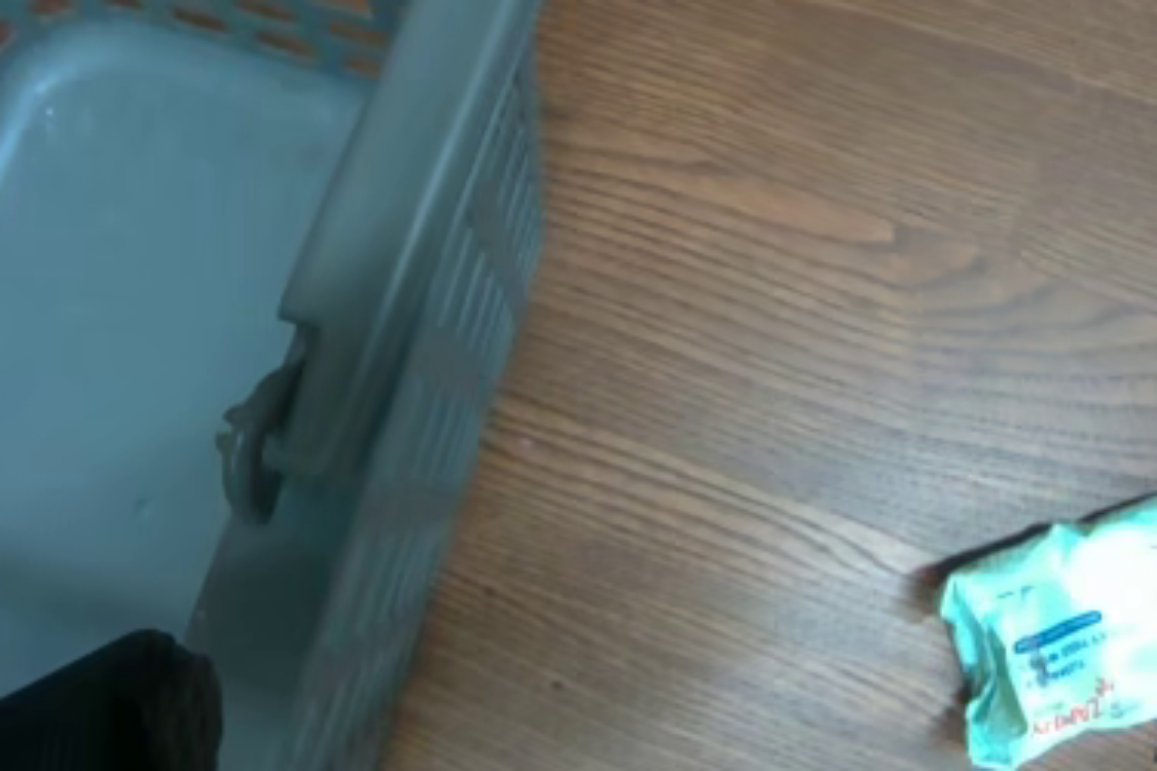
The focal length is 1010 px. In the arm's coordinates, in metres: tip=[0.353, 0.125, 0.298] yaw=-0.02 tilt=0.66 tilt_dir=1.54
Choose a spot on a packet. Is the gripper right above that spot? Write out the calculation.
Packet: at (1084, 612)
Going straight down, the gripper lands at: (666, 582)
Offset right in the image ≈ 0.153 m
Offset up in the image ≈ -0.008 m
Image right, in the arm's axes = (cos(yaw), sin(yaw)) = (cos(-0.02), sin(-0.02)) = (1.000, -0.020)
Image up, in the arm's axes = (-sin(yaw), cos(yaw)) = (0.020, 1.000)
Move = offset right × image right + offset up × image up = 0.153 × (1.000, -0.020) + (-0.008) × (0.020, 1.000) = (0.153, -0.011) m
New position = tip + move = (0.353, 0.125) + (0.153, -0.011) = (0.506, 0.114) m
Length of the move = √(0.153² + (-0.011)²) = 0.153 m
Lined up (within 0.02 m)? 0.153 ≥ 0.02, so no
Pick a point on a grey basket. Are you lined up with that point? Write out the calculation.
Grey basket: at (115, 155)
Going straight down, the gripper lands at: (666, 582)
Offset right in the image ≈ -0.222 m
Offset up in the image ≈ 0.166 m
Image right, in the arm's axes = (cos(yaw), sin(yaw)) = (cos(-0.02), sin(-0.02)) = (1.000, -0.020)
Image up, in the arm's axes = (-sin(yaw), cos(yaw)) = (0.020, 1.000)
Move = offset right × image right + offset up × image up = -0.222 × (1.000, -0.020) + 0.166 × (0.020, 1.000) = (-0.219, 0.170) m
New position = tip + move = (0.353, 0.125) + (-0.219, 0.170) = (0.134, 0.295) m
Length of the move = √((-0.219)² + 0.170²) = 0.277 m
Lined up (within 0.02 m)? 0.277 ≥ 0.02, so no
